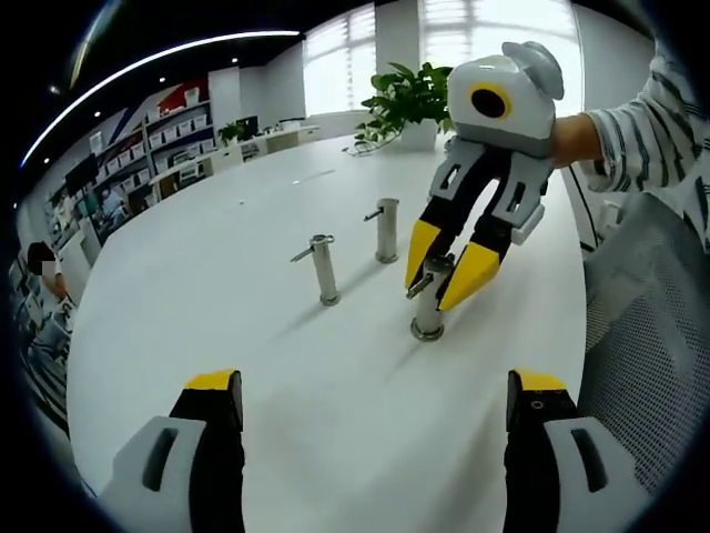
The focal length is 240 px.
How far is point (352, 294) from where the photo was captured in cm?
21.5

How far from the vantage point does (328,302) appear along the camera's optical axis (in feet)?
0.676

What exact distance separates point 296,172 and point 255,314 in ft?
1.656

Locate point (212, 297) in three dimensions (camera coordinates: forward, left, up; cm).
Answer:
(21.5, 17.3, -2.8)

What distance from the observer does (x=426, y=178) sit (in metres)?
0.495

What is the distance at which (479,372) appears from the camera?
146 millimetres

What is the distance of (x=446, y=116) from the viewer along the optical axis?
0.664 m

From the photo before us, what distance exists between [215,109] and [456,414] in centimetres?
568.6

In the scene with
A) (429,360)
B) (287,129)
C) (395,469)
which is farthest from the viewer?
(287,129)

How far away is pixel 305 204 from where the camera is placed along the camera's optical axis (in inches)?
15.29

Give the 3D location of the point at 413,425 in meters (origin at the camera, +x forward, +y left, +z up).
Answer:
(0.121, -0.027, -0.096)

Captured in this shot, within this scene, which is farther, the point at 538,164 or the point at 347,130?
the point at 347,130

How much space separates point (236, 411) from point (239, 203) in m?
0.471

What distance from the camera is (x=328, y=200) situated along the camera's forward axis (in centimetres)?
39.8

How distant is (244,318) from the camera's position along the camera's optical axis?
0.193 metres

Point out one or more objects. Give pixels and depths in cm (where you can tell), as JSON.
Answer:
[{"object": "grey mesh chair", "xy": [650, 332]}, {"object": "potted plant", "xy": [406, 106], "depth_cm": 65.9}]

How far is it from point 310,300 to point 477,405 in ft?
0.540

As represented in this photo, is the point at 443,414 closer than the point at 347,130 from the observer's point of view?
Yes
